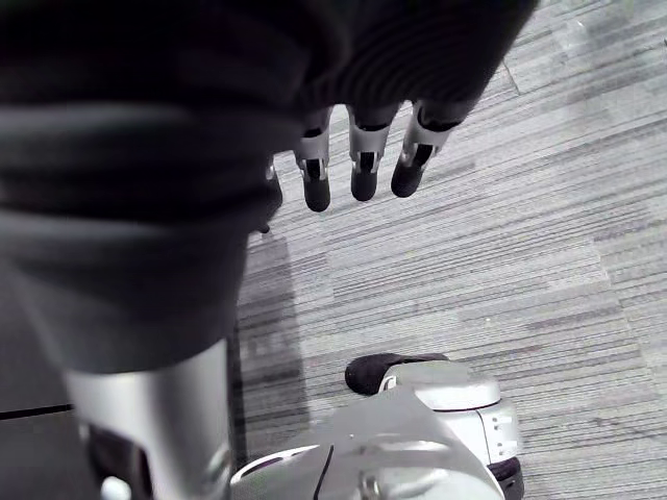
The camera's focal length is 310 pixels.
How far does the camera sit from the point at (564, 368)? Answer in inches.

Approx. 20.0 inches

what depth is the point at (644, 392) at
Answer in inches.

Approx. 18.3 inches

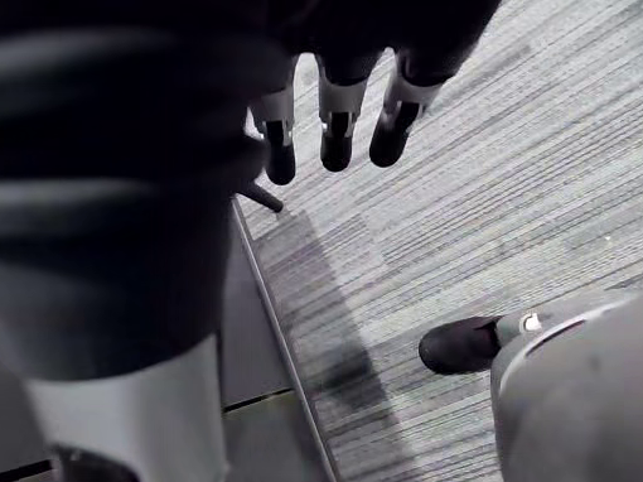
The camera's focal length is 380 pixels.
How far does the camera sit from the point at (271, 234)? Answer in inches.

Approx. 30.3 inches

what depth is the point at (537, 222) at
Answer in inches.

Approx. 22.6 inches

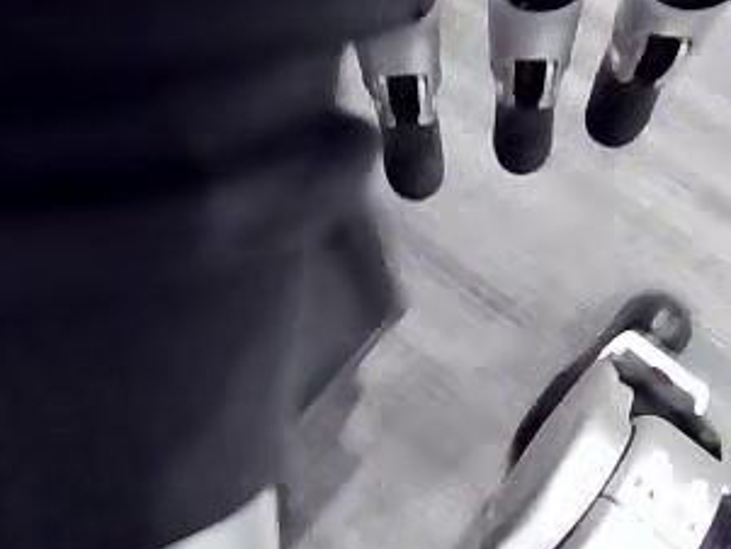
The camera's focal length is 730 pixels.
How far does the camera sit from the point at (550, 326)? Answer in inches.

Approx. 25.7 inches

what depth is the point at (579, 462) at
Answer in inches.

Approx. 10.6 inches

